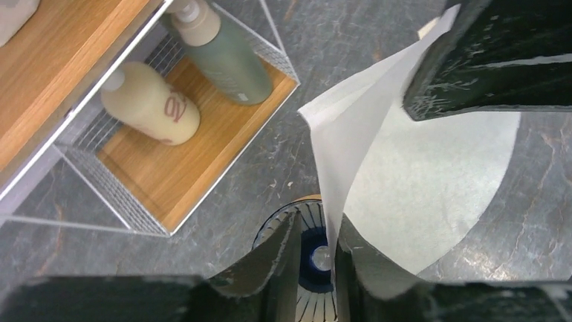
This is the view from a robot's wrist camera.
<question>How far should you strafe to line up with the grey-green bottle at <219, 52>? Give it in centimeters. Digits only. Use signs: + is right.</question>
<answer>-11.2</answer>
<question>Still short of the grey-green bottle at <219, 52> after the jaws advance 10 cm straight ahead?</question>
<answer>Yes</answer>
